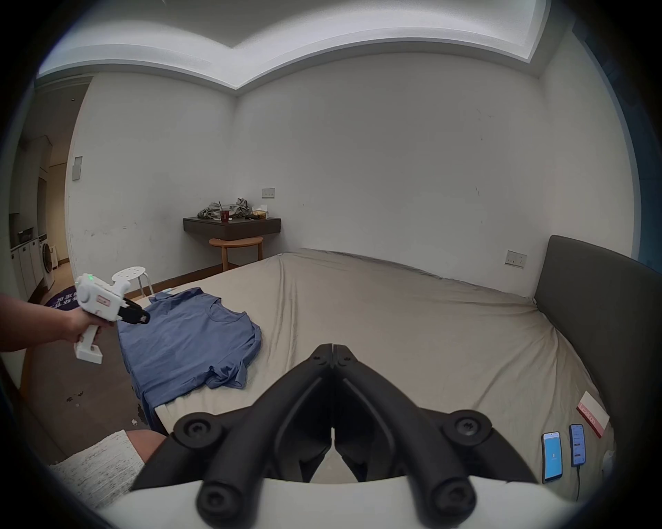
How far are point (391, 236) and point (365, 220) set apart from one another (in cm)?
23.2

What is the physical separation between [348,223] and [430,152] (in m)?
0.823

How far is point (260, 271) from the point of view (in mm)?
1106

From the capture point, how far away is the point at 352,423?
0.229 feet

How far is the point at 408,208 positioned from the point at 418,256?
0.350 m

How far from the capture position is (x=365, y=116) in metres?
1.219

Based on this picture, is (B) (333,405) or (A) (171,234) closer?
(B) (333,405)

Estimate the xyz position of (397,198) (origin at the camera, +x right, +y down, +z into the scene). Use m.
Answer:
(0.477, -0.469, 1.291)

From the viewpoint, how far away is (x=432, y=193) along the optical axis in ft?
3.818

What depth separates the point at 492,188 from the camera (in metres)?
0.951

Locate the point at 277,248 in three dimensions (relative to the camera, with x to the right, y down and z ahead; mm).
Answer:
(-525, -165, 1905)

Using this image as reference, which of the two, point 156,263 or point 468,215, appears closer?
point 468,215

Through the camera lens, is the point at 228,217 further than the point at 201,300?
Yes

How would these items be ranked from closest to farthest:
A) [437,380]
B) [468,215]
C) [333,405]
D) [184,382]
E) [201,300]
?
1. [333,405]
2. [184,382]
3. [437,380]
4. [201,300]
5. [468,215]

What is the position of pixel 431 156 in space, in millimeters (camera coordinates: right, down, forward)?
(697, -742, 1098)

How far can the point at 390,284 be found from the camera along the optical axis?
3.486 ft

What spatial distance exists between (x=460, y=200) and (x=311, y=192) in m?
1.168

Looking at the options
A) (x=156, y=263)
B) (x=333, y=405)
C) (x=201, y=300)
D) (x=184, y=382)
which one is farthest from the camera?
(x=156, y=263)

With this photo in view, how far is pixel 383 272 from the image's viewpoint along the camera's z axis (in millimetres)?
1251

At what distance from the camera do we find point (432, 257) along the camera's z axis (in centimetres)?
126.7

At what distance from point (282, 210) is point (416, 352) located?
5.368 feet

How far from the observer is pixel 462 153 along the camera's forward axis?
98.7 centimetres

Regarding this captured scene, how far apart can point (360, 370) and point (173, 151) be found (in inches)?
95.33
